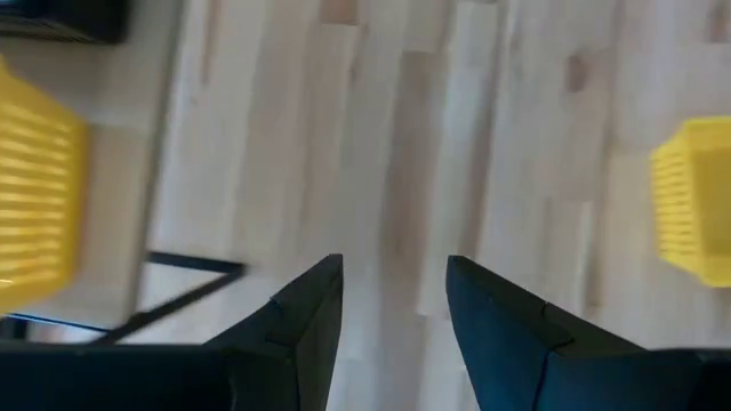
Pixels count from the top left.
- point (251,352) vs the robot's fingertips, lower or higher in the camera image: lower
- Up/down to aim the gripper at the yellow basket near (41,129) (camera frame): up
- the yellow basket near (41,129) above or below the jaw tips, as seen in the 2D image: above
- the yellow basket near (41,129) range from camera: 0.167 m
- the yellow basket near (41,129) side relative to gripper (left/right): left
